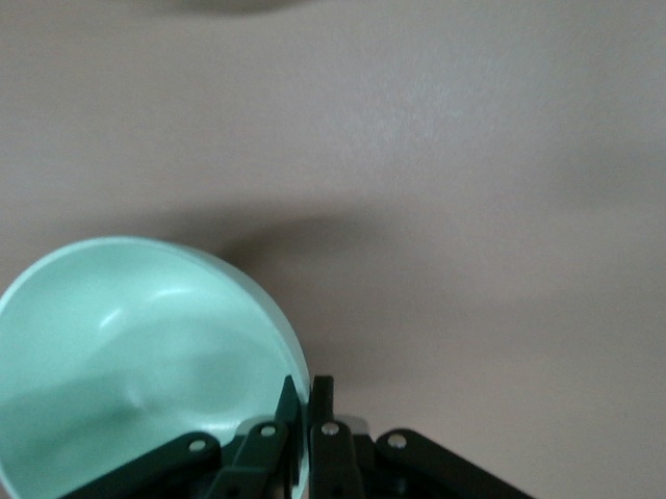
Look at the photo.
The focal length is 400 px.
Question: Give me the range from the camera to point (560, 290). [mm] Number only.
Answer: 216

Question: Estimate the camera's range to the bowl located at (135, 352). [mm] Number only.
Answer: 189

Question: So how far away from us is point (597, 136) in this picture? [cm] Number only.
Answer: 20.0

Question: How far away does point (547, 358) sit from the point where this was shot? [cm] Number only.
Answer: 22.4

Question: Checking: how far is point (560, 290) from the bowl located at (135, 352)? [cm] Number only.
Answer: 21.9

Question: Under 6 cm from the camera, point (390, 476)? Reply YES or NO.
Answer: NO

